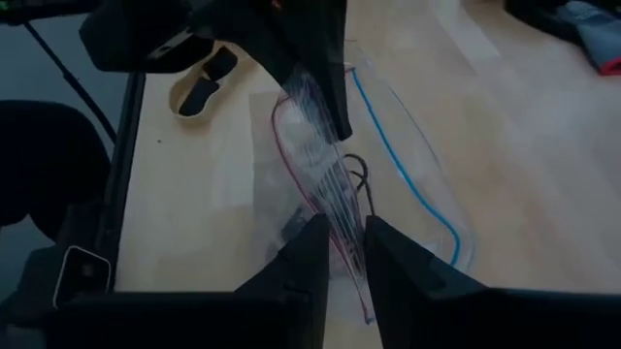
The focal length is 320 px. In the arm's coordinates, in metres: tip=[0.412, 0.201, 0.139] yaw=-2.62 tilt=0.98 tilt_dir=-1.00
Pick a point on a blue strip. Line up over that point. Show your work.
Blue strip: at (428, 206)
Going straight down, the gripper lands at: (343, 315)
Gap right in the picture ≈ 0.075 m
Gap up in the picture ≈ 0.085 m
Picture right, in the arm's axes = (cos(yaw), sin(yaw)) = (cos(-2.62), sin(-2.62)) = (-0.867, -0.498)
Picture up, in the arm's axes = (-sin(yaw), cos(yaw)) = (0.498, -0.867)
Move = gap right × picture right + gap up × picture up = 0.075 × (-0.867, -0.498) + 0.085 × (0.498, -0.867) = (-0.023, -0.111) m
New position = tip + move = (0.412, 0.201) + (-0.023, -0.111) = (0.389, 0.090) m
Length of the move = √((-0.023)² + (-0.111)²) = 0.113 m
Lined up to begin with (within 0.02 m)? 0.113 ≥ 0.02, so no
